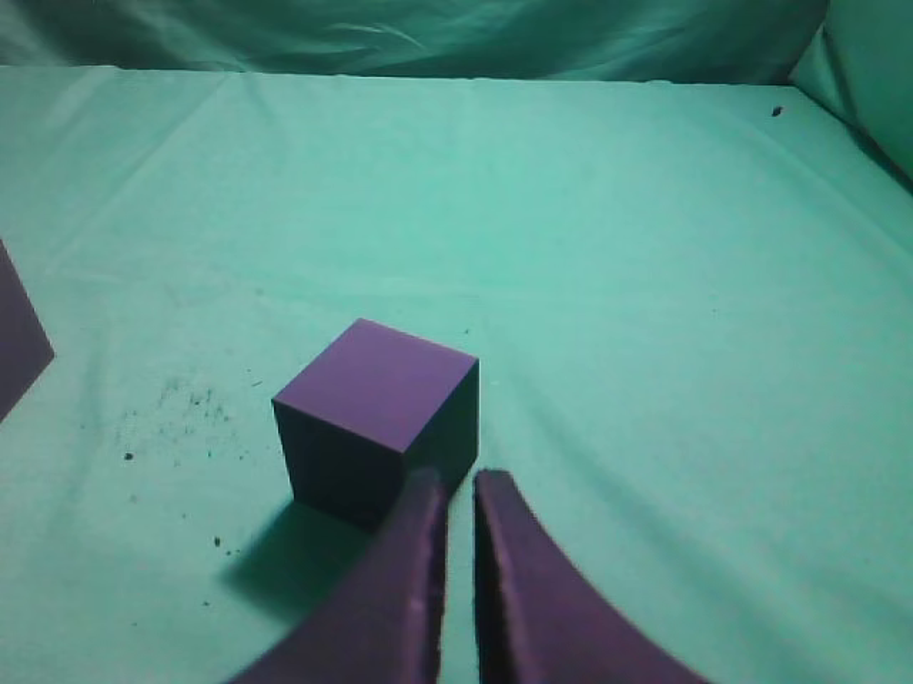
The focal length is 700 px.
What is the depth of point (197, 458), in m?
0.300
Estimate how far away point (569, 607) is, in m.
0.076
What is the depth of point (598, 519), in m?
0.273
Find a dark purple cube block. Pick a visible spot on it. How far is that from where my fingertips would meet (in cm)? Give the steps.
Where the fingertips would meet: at (452, 463), depth ≈ 12.1 cm
Dark purple cube block: at (374, 419), depth ≈ 24.0 cm
Forward = object depth - fingertip depth = 24.0 - 12.1 = 11.9 cm
Right of the fingertips ≈ -2.8 cm
Down from the fingertips ≈ 1.0 cm
Total distance = √(forward² + right² + down²) = √(11.9² + (-2.8)² + 1.0²) = 12.3 cm
